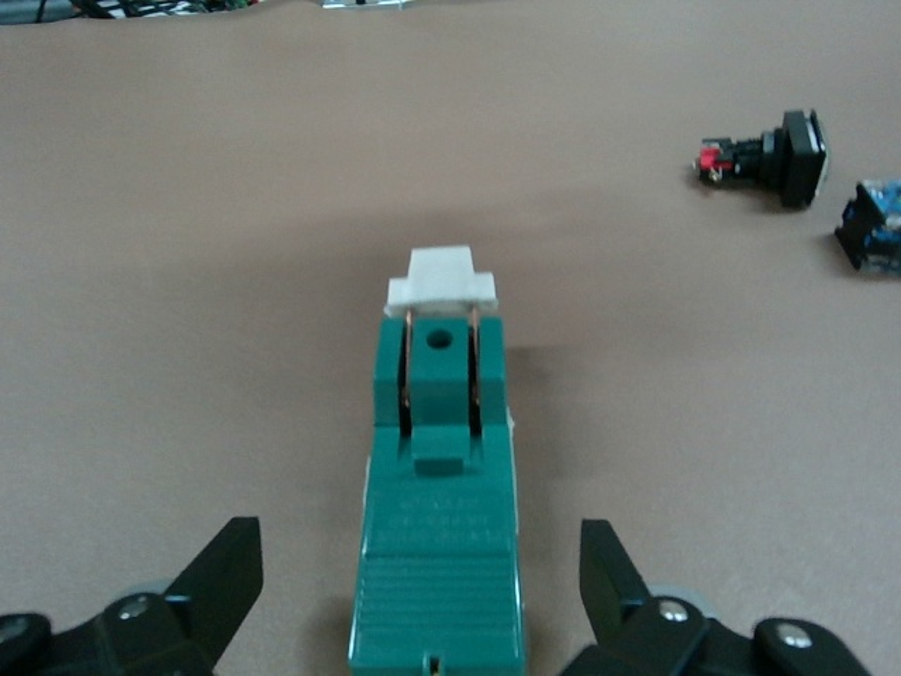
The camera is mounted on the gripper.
The picture puts the dark-green block at (438, 535) at a depth of 15 centimeters.
From the hand camera's perspective, the dark-green block at (438, 535) is offset from the gripper centerline by 1 centimeter up.
